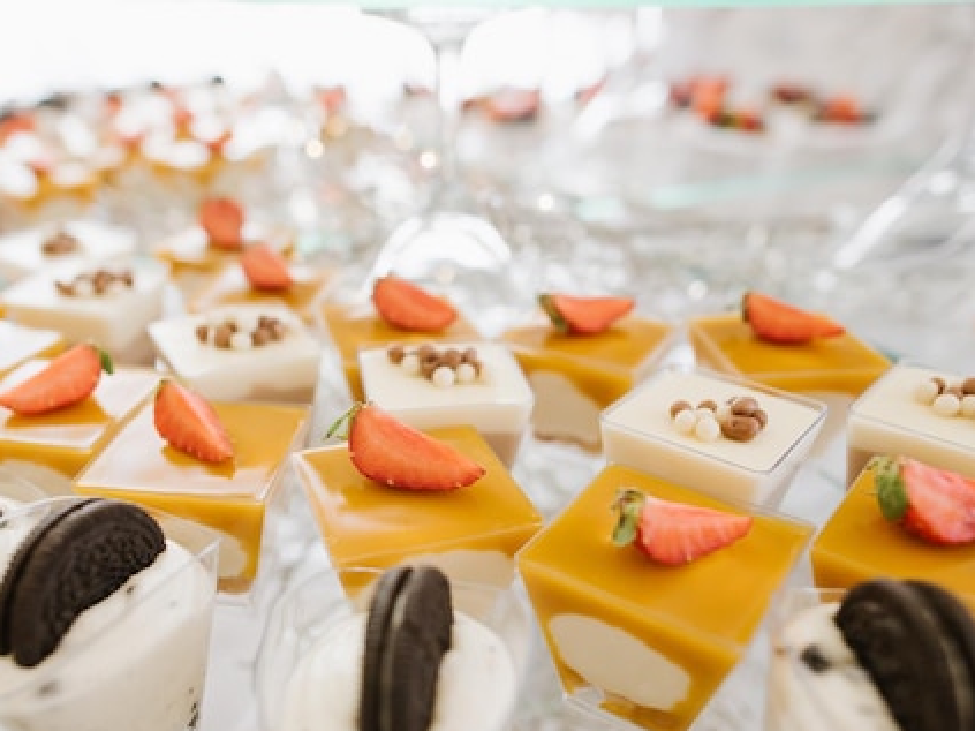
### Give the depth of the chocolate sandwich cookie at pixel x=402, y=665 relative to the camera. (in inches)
About 8.3 in

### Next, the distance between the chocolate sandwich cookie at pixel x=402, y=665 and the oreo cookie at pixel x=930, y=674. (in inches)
About 3.7 in

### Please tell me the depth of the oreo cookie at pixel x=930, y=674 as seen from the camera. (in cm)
About 20.4 cm

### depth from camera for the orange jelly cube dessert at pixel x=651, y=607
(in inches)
About 9.9 in

